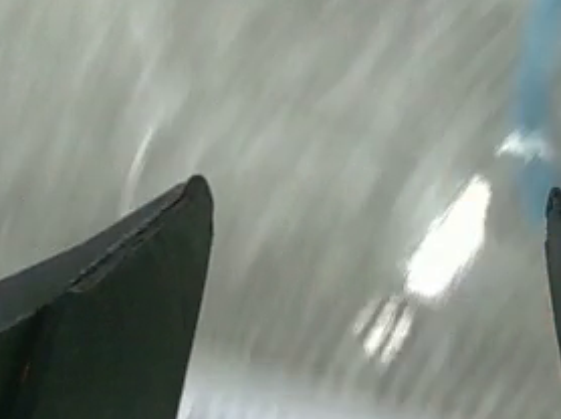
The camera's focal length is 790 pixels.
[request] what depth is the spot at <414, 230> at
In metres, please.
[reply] It's roughly 0.365 meters from the lens.
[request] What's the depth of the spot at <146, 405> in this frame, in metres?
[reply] Its depth is about 0.124 meters.
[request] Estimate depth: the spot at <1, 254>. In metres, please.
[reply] Approximately 0.449 meters.
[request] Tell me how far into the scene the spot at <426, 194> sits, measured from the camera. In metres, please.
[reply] Approximately 0.361 meters.
